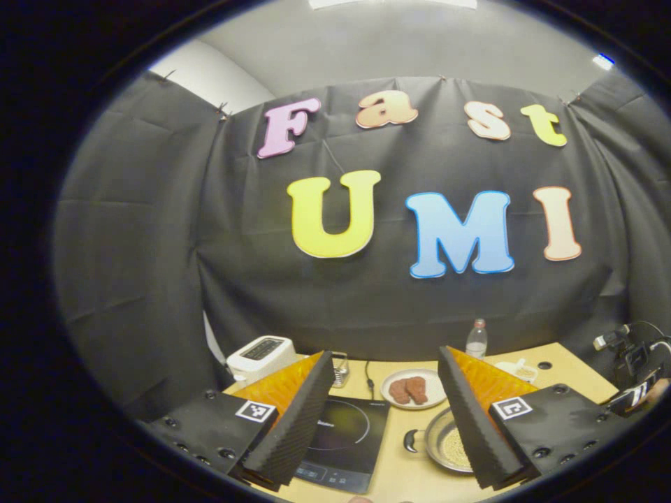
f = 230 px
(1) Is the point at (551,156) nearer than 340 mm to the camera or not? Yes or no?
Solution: No.
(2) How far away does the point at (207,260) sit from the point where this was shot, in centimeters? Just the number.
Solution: 92.7
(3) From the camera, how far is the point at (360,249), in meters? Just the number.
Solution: 0.748
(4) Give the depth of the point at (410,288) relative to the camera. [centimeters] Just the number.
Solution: 70.0
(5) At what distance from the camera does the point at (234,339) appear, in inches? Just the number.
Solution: 36.1
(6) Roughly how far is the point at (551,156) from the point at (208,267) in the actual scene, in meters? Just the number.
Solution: 1.616
